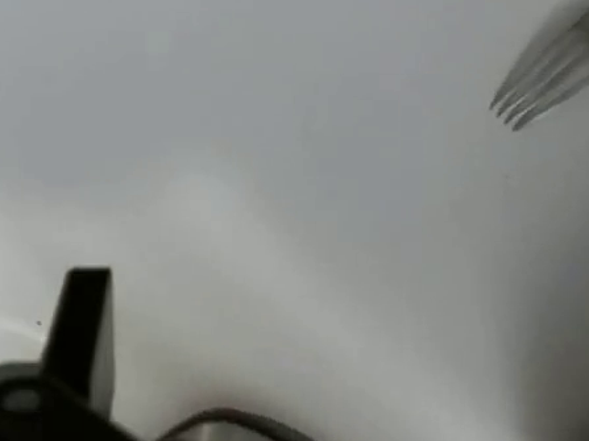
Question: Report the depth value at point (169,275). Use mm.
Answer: 511

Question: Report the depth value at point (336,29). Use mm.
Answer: 447

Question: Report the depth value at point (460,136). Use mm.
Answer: 462

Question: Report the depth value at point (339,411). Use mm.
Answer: 533

